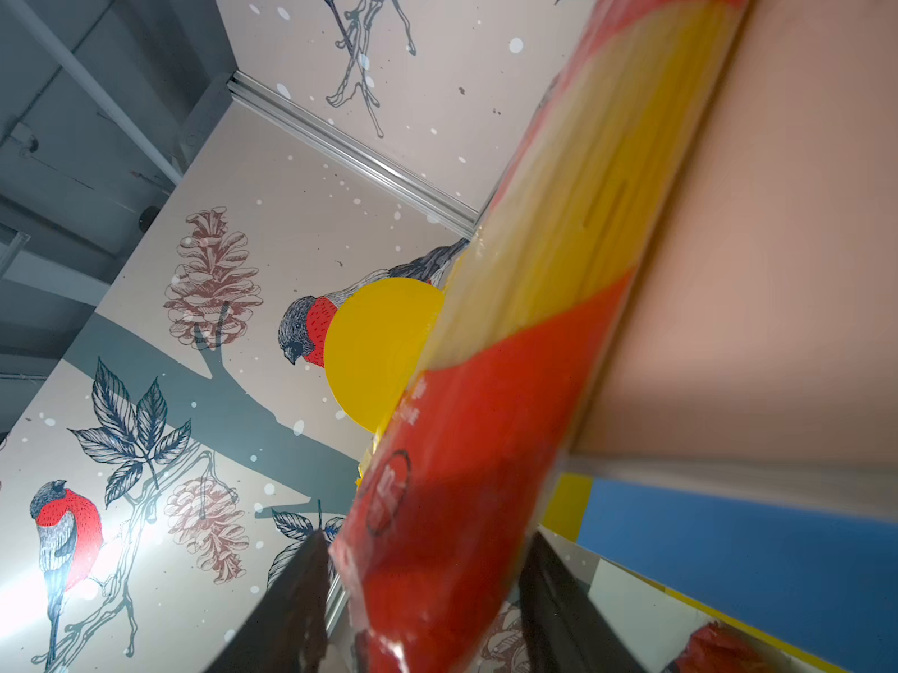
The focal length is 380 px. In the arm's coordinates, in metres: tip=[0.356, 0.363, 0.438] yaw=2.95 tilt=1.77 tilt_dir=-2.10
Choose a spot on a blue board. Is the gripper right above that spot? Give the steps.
Blue board: pixel (850, 587)
Going straight down, the gripper lands at: (425, 547)
Error right in the image: about 0.049 m
Error up in the image: about 0.131 m, ignoring height (the point only appears below the landing spot because of the viewpoint)
Image right, in the arm's axes = (cos(yaw), sin(yaw)) = (cos(2.95), sin(2.95)) = (-0.982, 0.190)
Image up, in the arm's axes = (-sin(yaw), cos(yaw)) = (-0.190, -0.982)
Move = error right * image right + error up * image up = 0.049 * (-0.982, 0.190) + 0.131 * (-0.190, -0.982) = (-0.073, -0.119) m
Target = tip + move = (0.356, 0.363) + (-0.073, -0.119) = (0.283, 0.244) m
Length of the move = sqrt((-0.073)^2 + (-0.119)^2) = 0.140 m
Lined up (within 0.02 m)? 0.140 >= 0.02, so no
